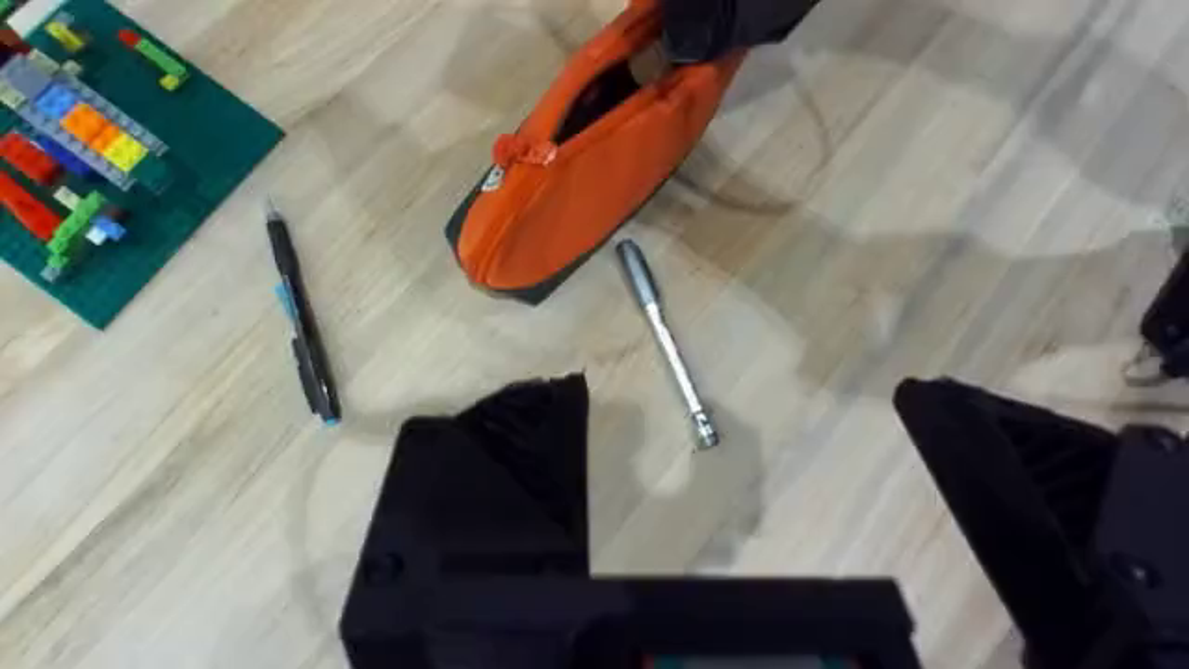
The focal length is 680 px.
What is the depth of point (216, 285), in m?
0.41
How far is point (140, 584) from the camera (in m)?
0.37
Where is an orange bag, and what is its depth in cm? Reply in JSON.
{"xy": [608, 132], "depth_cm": 35.9}
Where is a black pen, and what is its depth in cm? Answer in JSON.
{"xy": [290, 290], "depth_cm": 40.5}
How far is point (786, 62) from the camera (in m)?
0.48
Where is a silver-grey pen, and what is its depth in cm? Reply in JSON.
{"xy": [638, 275], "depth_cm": 43.3}
